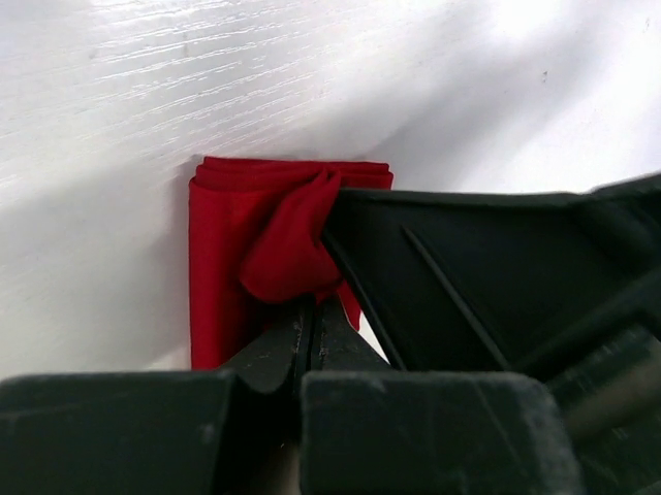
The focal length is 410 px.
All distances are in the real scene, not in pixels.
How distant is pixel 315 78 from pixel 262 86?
1.8 centimetres

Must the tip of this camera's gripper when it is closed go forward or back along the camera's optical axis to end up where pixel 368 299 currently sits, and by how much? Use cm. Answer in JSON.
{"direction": "back", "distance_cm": 3.3}

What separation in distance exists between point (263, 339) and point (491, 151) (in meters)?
0.150

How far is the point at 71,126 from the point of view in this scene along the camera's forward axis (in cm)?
9.2

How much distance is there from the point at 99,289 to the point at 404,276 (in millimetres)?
86

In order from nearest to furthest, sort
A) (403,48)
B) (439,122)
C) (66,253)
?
(66,253), (403,48), (439,122)

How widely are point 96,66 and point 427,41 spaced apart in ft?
0.344

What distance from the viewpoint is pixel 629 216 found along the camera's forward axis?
8.5 cm

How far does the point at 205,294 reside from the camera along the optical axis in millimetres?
120

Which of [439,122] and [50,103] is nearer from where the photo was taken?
[50,103]

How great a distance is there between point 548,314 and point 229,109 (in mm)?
97

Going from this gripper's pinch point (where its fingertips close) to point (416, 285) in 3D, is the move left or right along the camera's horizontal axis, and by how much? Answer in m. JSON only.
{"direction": "right", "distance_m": 0.029}

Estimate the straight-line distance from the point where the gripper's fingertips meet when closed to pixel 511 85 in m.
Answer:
0.128

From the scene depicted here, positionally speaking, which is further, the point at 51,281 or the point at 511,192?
the point at 511,192

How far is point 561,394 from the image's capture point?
0.254ft

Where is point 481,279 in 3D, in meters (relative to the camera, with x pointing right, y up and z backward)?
(0.038, -0.007, -0.103)

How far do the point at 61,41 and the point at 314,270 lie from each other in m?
0.083

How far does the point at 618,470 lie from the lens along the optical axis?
0.071 m

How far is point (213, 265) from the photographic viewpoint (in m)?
0.116

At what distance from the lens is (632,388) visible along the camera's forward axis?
0.072m

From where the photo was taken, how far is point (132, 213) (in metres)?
0.109

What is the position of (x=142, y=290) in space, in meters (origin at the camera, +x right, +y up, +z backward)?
(-0.057, -0.011, -0.120)

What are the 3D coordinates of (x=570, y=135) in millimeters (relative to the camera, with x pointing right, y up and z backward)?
(137, 68, -231)

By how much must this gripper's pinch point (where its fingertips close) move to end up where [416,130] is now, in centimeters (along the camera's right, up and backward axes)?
(3.8, 6.4, -0.8)

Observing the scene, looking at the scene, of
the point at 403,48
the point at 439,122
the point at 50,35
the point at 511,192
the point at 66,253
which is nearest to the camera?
the point at 50,35

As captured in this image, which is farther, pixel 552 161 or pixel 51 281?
pixel 552 161

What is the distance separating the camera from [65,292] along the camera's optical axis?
10.8 centimetres
